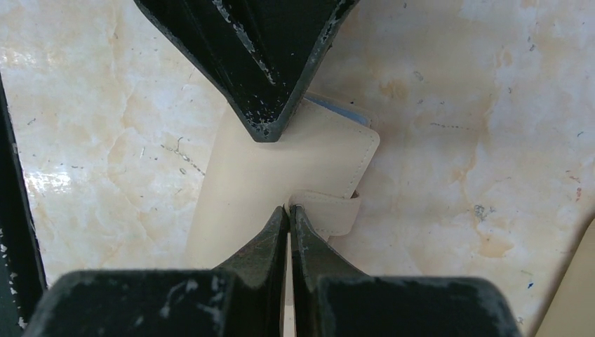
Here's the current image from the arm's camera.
Which one's nearer, pixel (116, 227) or pixel (478, 48)?
=> Pixel (478, 48)
Report the point-to-point distance between pixel (530, 263) and pixel (368, 161).
=> 5.1 inches
What's the distance to pixel (546, 174) from the camera position?
=> 6.7 inches
What's the distance from my viewpoint to pixel (408, 35)?
=> 6.0 inches
